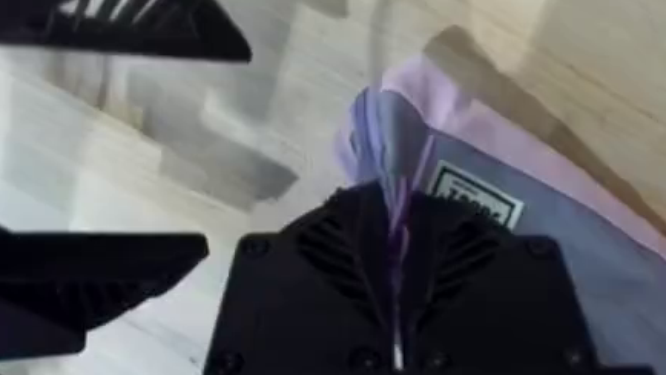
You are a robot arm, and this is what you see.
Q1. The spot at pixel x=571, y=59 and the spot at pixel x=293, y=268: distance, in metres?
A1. Approximately 0.178 metres.

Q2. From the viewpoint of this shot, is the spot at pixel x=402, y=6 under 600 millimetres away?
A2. Yes.

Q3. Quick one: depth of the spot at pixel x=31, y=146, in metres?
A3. Approximately 0.398 metres.

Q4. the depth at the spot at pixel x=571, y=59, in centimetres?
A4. Approximately 25.9 centimetres.

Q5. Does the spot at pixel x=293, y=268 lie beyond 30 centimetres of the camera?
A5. No.

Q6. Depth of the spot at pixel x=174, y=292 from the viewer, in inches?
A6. Approximately 16.1 inches.

